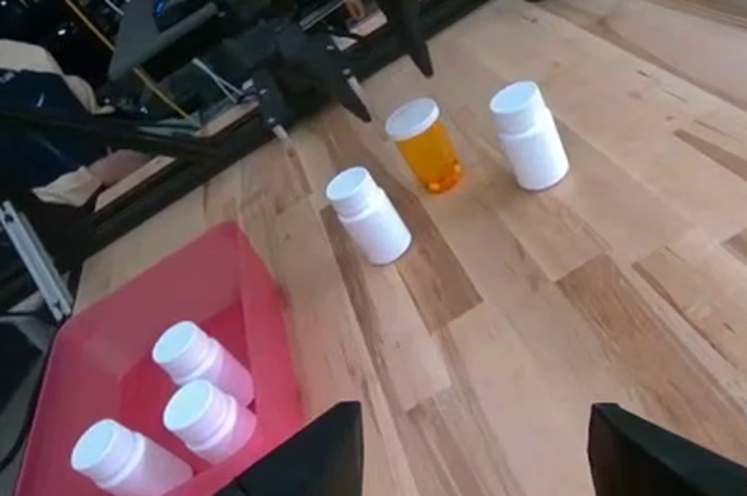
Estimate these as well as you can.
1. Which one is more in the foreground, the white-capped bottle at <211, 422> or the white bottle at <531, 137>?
white-capped bottle
